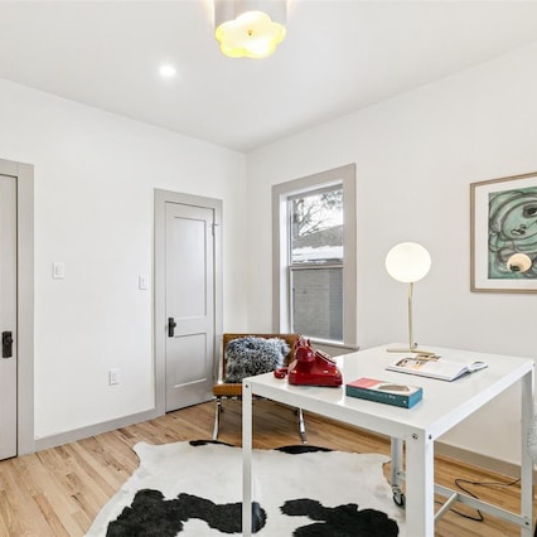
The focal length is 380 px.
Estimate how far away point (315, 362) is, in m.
1.531
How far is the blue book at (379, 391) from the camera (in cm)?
131.1
